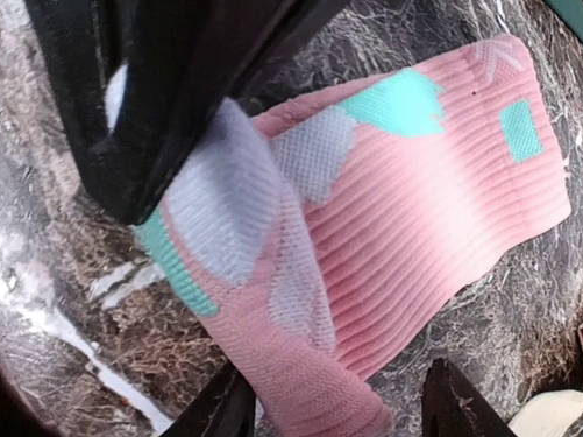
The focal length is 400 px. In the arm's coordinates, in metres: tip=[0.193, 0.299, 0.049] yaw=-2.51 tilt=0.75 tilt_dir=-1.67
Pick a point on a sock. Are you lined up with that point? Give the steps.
Sock: pixel (457, 160)
Going straight down, the gripper lands at: (336, 379)
Error right in the picture ≈ 0.057 m
Error up in the picture ≈ 0.061 m
Picture right, in the arm's axes = (cos(yaw), sin(yaw)) = (cos(-2.51), sin(-2.51)) = (-0.807, -0.590)
Picture up, in the arm's axes = (-sin(yaw), cos(yaw)) = (0.590, -0.807)
Move = error right × picture right + error up × picture up = 0.057 × (-0.807, -0.590) + 0.061 × (0.590, -0.807) = (-0.010, -0.083) m
Target = tip + move = (0.193, 0.299) + (-0.010, -0.083) = (0.183, 0.216) m
Distance to move = √((-0.010)² + (-0.083)²) = 0.084 m
Lined up (within 0.02 m)? 0.084 ≥ 0.02, so no
